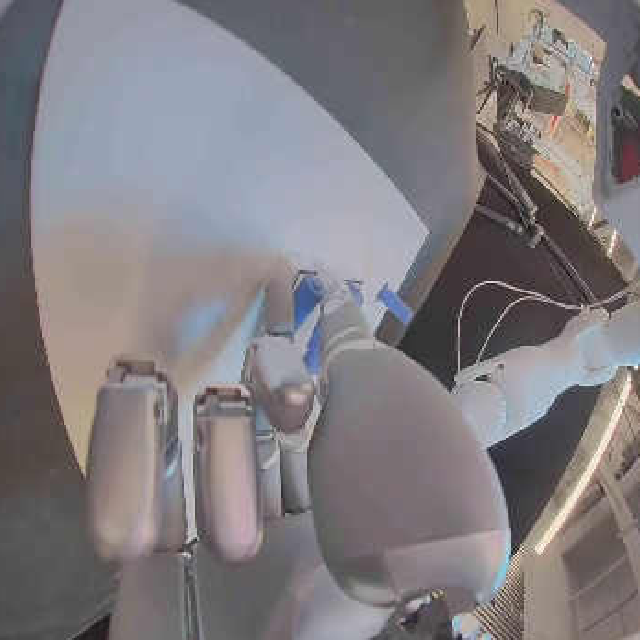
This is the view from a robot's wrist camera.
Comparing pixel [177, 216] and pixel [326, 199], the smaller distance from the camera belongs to pixel [177, 216].
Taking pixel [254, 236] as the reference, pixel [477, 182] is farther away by 0.39m.
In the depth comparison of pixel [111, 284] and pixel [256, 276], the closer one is pixel [111, 284].
